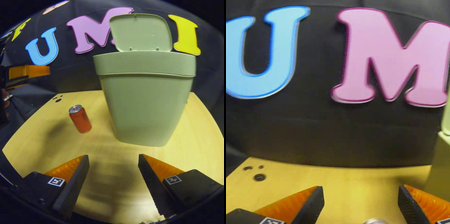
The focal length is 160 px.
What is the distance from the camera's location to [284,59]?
39.6 cm

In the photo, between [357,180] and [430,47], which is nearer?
[430,47]

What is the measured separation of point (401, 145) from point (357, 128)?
0.171m

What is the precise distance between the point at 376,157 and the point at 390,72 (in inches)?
13.08

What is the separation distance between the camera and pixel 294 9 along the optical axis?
343mm

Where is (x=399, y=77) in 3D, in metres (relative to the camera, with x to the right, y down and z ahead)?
(0.164, -0.110, 0.390)

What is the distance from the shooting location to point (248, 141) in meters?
0.537

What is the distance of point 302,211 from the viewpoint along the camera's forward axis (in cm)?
9.4

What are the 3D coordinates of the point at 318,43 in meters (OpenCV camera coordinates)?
(-0.058, -0.211, 0.380)

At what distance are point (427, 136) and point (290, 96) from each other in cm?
45.5

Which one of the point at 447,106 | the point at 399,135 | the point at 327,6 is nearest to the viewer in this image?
the point at 447,106

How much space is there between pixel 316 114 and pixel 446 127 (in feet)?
1.160

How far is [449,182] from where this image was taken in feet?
0.640

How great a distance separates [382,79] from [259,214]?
41.0cm

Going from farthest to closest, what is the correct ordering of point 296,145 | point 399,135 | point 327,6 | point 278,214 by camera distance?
point 296,145
point 399,135
point 327,6
point 278,214

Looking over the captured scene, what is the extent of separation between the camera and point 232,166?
0.577 m

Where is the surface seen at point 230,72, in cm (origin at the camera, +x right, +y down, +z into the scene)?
(-36.0, -15.4, 41.1)

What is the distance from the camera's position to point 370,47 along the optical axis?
37.0cm

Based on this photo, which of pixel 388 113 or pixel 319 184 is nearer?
pixel 388 113

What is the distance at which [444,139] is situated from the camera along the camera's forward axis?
239 millimetres

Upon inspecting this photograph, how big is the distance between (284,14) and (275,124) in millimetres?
395

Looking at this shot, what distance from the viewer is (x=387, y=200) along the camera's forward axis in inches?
15.29
